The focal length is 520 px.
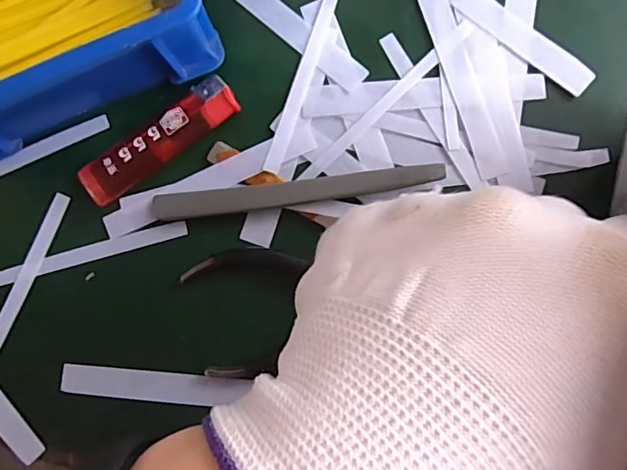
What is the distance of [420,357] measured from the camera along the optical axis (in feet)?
0.341

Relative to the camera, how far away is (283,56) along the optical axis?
250 mm

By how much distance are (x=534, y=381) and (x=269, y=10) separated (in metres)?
0.216

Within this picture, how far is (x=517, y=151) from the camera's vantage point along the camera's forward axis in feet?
0.777

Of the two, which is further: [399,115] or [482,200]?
[399,115]

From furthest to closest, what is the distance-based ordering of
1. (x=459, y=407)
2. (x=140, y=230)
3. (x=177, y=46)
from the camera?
(x=140, y=230)
(x=177, y=46)
(x=459, y=407)

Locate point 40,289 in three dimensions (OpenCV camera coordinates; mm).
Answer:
(-137, 27, 254)

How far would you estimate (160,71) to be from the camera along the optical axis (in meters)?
0.247

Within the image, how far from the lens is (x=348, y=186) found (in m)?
0.238

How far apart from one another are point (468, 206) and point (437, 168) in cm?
12.0

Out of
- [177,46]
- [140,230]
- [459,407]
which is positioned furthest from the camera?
[140,230]

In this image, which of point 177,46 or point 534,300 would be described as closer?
point 534,300

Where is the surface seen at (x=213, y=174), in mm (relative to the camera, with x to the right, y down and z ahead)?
(-48, -29, 244)

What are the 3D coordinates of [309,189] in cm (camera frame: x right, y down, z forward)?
(-0.2, -2.1, 24.2)

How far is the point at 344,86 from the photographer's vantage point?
0.245 metres

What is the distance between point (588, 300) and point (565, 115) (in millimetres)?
164

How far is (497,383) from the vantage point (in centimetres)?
9.9

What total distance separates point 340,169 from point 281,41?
70mm

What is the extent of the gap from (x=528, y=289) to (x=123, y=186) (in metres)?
0.198

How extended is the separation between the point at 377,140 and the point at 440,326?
0.497 feet

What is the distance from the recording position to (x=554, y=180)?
9.31 inches

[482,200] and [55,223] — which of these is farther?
[55,223]

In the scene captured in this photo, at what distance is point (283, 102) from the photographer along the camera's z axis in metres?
0.249
